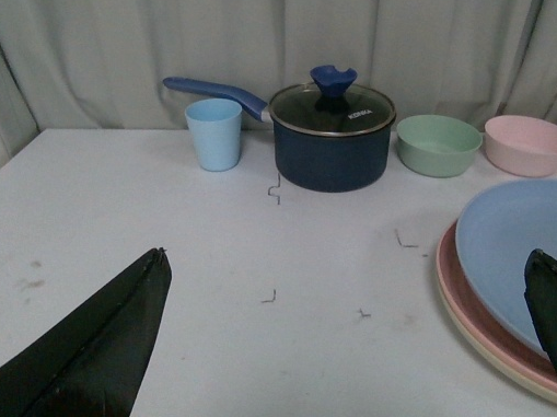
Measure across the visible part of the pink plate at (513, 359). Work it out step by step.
Physical size ~ 14.2 cm
Opposite edges: (437, 248), (537, 395)
Apparent size = sqrt((537 - 437)**2 + (395 - 248)**2) = 178 px
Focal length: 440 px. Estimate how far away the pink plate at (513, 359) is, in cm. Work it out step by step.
Depth = focal length * physical size / apparent size = 440 * 14.2 / 178 = 35.1 cm
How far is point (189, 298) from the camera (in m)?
0.419
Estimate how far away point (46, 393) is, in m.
0.060
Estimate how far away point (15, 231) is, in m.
0.505
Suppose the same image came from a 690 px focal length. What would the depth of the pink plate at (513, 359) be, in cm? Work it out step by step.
Depth = focal length * physical size / apparent size = 690 * 14.2 / 178 = 55.0 cm
